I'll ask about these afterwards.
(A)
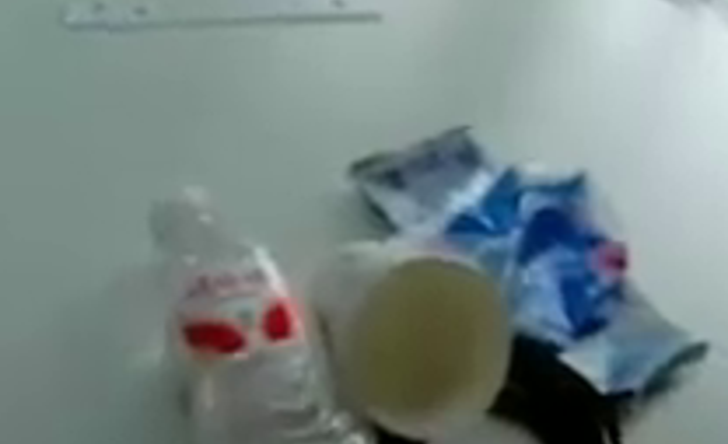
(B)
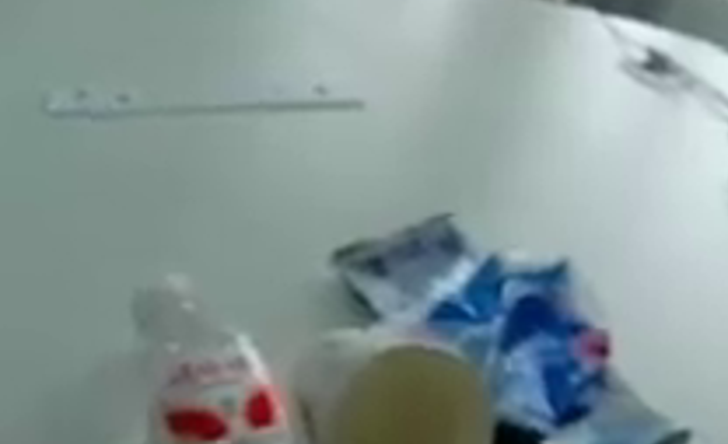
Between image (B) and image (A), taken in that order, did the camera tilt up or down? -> down
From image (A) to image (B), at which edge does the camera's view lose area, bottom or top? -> bottom
